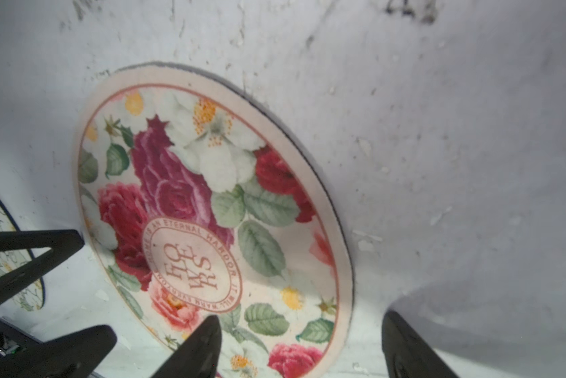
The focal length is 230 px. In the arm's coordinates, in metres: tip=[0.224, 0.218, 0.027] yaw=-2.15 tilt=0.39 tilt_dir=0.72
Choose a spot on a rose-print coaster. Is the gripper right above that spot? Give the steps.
Rose-print coaster: at (204, 216)
Going straight down, the gripper lands at: (312, 304)
Error right in the picture ≈ -0.057 m
Error up in the picture ≈ 0.032 m
Picture right, in the arm's axes = (cos(yaw), sin(yaw)) = (cos(-2.15), sin(-2.15)) = (-0.547, -0.837)
Picture up, in the arm's axes = (-sin(yaw), cos(yaw)) = (0.837, -0.547)
Move = error right × picture right + error up × picture up = -0.057 × (-0.547, -0.837) + 0.032 × (0.837, -0.547) = (0.058, 0.030) m
Target = tip + move = (0.224, 0.218) + (0.058, 0.030) = (0.282, 0.248) m
Distance to move = √(0.058² + 0.030²) = 0.065 m
Lined up (within 0.02 m)? 0.065 ≥ 0.02, so no
